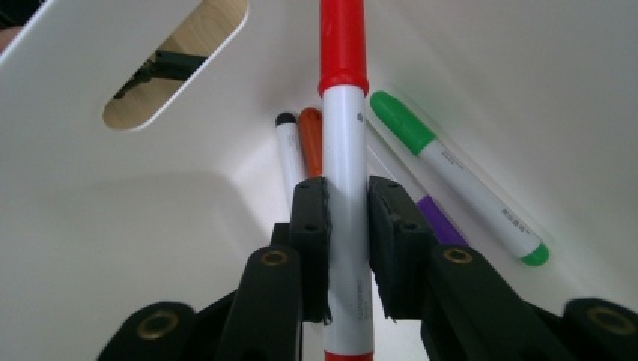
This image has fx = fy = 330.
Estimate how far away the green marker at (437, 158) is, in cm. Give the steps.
Physical span ≈ 13.4 cm
Edge pixels: (373, 94), (542, 263)
Span in pixels = sqrt((542 - 373)^2 + (263 - 94)^2) = 239 px
Distance = focal length * physical span / span in pixels = 330 * 13.4 / 239 = 18.5 cm
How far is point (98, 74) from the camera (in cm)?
12.2
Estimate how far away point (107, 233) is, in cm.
15.3
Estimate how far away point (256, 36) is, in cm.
16.2
